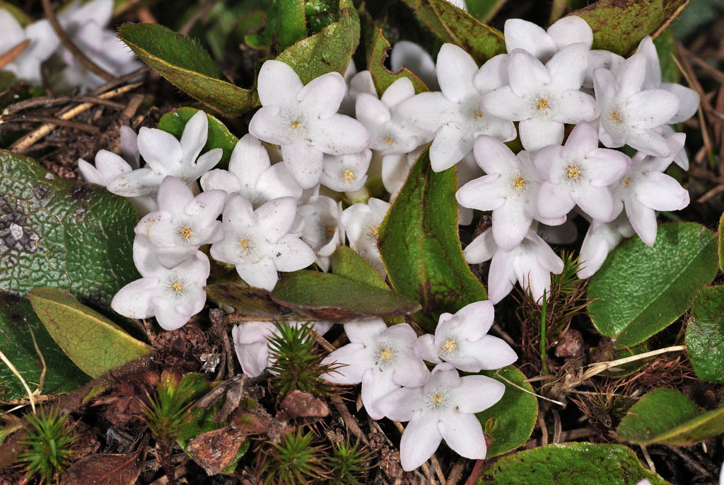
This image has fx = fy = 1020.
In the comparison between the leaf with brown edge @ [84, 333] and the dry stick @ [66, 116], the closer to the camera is the leaf with brown edge.
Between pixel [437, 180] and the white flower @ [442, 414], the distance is 1.2in.
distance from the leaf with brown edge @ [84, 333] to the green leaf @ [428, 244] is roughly 1.9in
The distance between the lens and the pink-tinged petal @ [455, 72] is 5.5in.
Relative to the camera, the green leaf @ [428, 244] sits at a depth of 5.5in.
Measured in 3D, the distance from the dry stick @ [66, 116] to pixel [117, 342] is 1.8in.
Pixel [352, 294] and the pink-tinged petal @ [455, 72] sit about 1.4in from each other.
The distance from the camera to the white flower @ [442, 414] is 5.2in.
